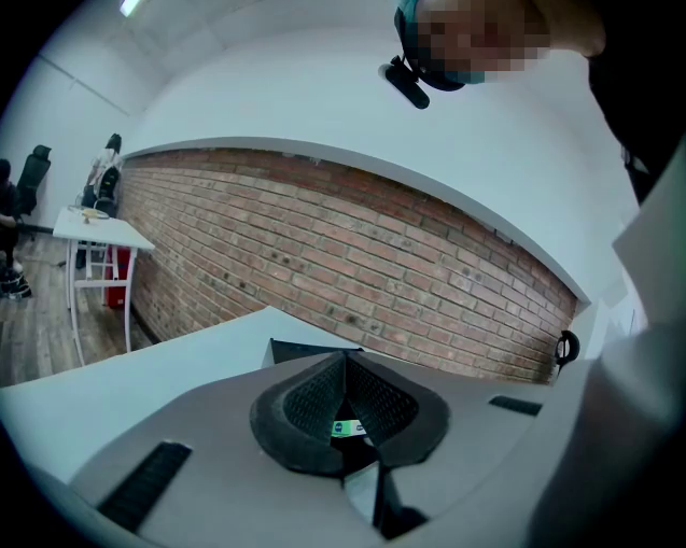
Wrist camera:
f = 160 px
(1) Depth of the spot at pixel <259, 366> from the viewer in inches? A rough figure will do.
Solution: 12
(2) Work out how far the spot at pixel <416, 397> is from the camera's viewpoint. Give it in inches. A rough figure will do.
Solution: 2
(3) How much distance separates the camera from the spot at pixel <431, 160> in inches? A rough figure will do.
Solution: 18
